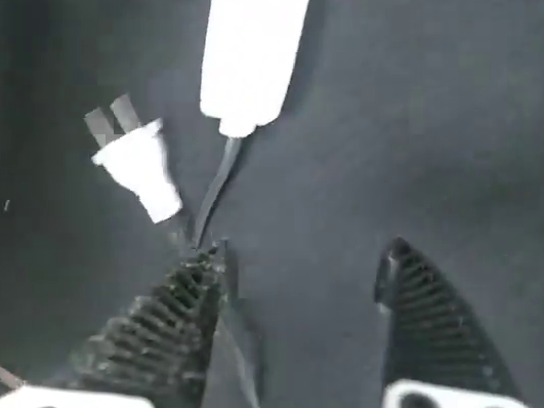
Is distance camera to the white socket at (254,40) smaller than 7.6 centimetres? nope
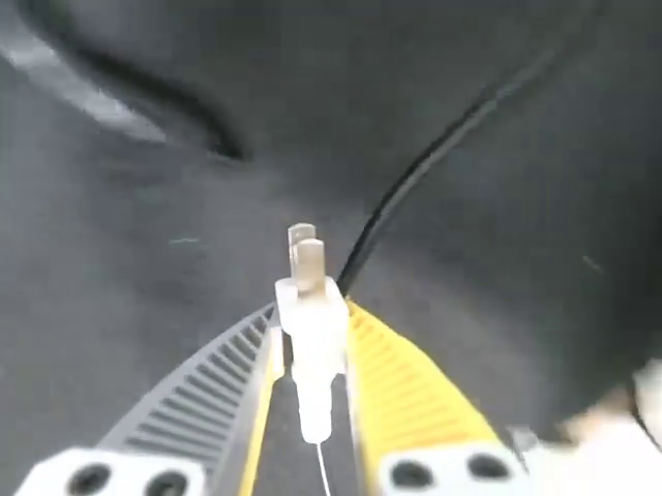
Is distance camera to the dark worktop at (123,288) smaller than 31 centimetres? yep
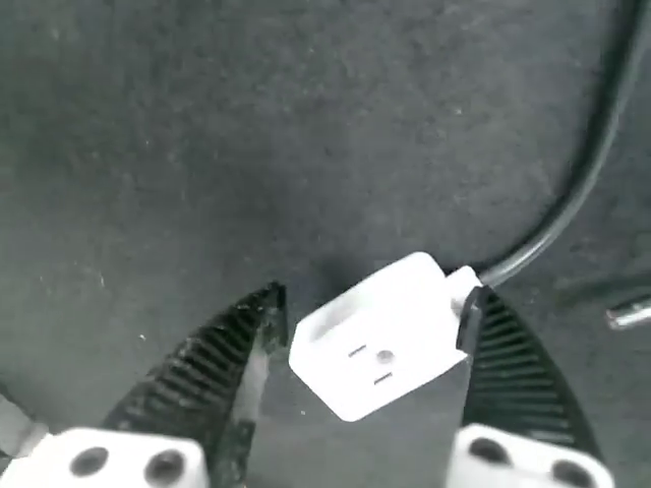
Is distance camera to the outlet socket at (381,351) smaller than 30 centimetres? yep
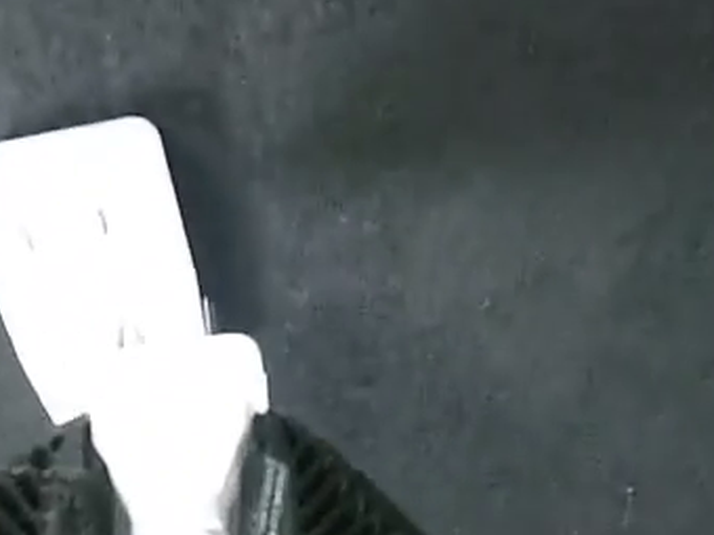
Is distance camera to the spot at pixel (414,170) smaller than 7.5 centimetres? nope
